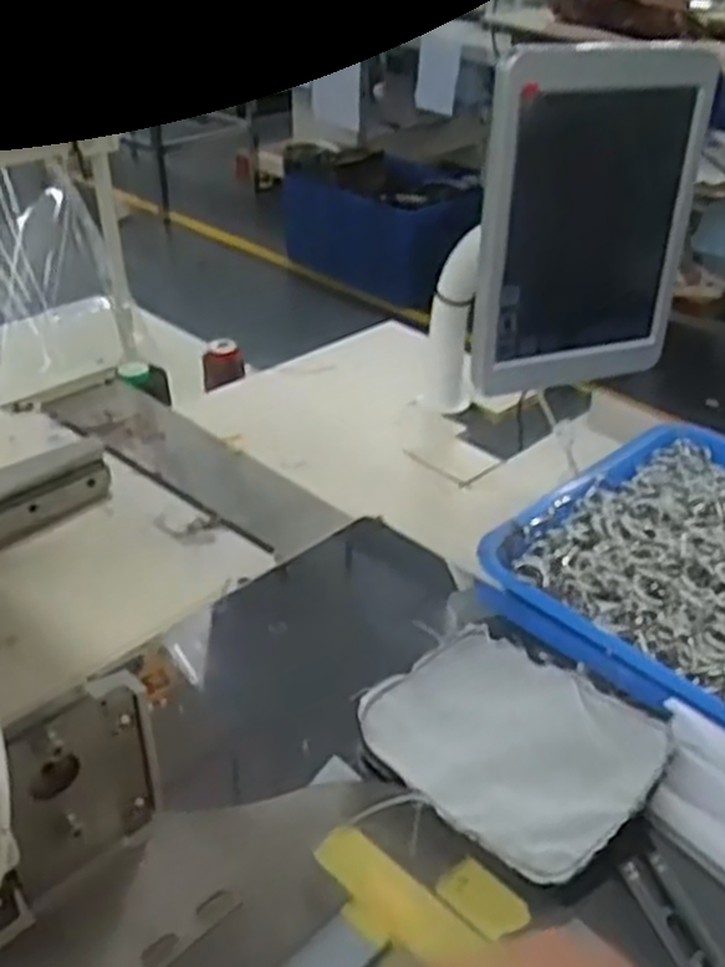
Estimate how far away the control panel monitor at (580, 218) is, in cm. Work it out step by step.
Edges: (611, 42), (571, 385)
Physical size ≈ 21.9 cm
Size in pixels = √((611 − 571)² + (385 − 42)²) = 345 px
Focal length ≈ 950 px
Depth = focal length × physical size / size in pixels = 950 × 21.9 / 345 = 60.3 cm
